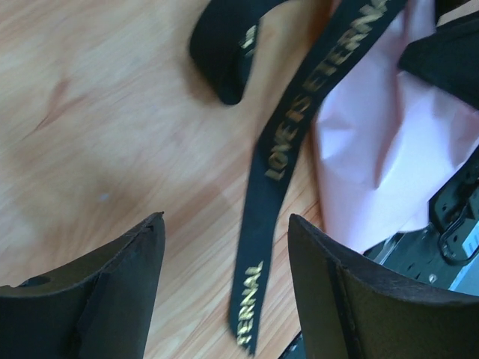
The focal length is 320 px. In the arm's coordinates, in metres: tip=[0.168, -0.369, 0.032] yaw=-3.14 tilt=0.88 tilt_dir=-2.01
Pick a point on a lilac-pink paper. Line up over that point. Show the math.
Lilac-pink paper: at (400, 134)
Spot straight below the gripper: (202, 210)
Error right in the picture ~ 0.081 m
Error up in the picture ~ 0.042 m
Picture right, in the arm's axes = (cos(yaw), sin(yaw)) = (cos(-3.14), sin(-3.14)) = (-1.000, -0.002)
Picture up, in the arm's axes = (-sin(yaw), cos(yaw)) = (0.002, -1.000)
Move = error right * picture right + error up * picture up = 0.081 * (-1.000, -0.002) + 0.042 * (0.002, -1.000) = (-0.081, -0.042) m
Goal = tip + move = (0.168, -0.369) + (-0.081, -0.042) = (0.087, -0.411) m
Distance to move = sqrt((-0.081)**2 + (-0.042)**2) = 0.091 m
Lined up before the move (within 0.02 m)? 0.091 >= 0.02, so no
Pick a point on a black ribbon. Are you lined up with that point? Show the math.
Black ribbon: at (227, 26)
Spot straight below the gripper: (202, 210)
Error right in the picture ~ 0.002 m
Error up in the picture ~ 0.088 m
Picture right, in the arm's axes = (cos(yaw), sin(yaw)) = (cos(-3.14), sin(-3.14)) = (-1.000, -0.002)
Picture up, in the arm's axes = (-sin(yaw), cos(yaw)) = (0.002, -1.000)
Move = error right * picture right + error up * picture up = 0.002 * (-1.000, -0.002) + 0.088 * (0.002, -1.000) = (-0.002, -0.088) m
Goal = tip + move = (0.168, -0.369) + (-0.002, -0.088) = (0.166, -0.457) m
Distance to move = sqrt((-0.002)**2 + (-0.088)**2) = 0.088 m
Lined up (within 0.02 m)? 0.088 >= 0.02, so no
